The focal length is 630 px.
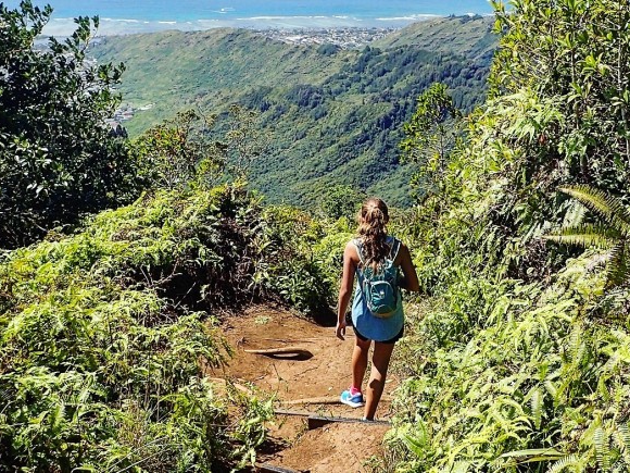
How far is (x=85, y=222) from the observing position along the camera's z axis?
311 inches

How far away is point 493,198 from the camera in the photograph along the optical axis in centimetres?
466

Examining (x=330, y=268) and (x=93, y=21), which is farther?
(x=93, y=21)

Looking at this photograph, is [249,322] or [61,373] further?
[249,322]

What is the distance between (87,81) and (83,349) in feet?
26.5

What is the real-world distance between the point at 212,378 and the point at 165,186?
780cm

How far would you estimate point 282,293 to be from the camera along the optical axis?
775 cm

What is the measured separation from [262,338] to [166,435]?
10.8ft

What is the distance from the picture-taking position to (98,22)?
1040 cm

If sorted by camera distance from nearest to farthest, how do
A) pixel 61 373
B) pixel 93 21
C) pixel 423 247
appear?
pixel 61 373
pixel 423 247
pixel 93 21

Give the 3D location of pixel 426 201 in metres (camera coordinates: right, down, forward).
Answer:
(1.39, -0.44, 7.89)

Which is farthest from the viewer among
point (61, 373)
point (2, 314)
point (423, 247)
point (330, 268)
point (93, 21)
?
point (93, 21)

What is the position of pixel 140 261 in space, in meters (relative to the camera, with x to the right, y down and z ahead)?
(-1.77, 0.25, 6.38)

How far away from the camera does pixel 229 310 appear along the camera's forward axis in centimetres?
726

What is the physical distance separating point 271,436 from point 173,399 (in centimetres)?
82

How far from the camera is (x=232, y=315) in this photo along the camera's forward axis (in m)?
7.20

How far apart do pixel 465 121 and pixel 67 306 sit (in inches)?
153

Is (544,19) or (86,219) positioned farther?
(86,219)

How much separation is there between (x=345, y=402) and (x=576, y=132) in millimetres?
2511

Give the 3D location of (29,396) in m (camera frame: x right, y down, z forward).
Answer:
(-1.43, 0.80, 3.14)

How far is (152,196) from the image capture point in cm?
839

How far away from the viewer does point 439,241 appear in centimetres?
585

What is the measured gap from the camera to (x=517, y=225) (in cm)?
461
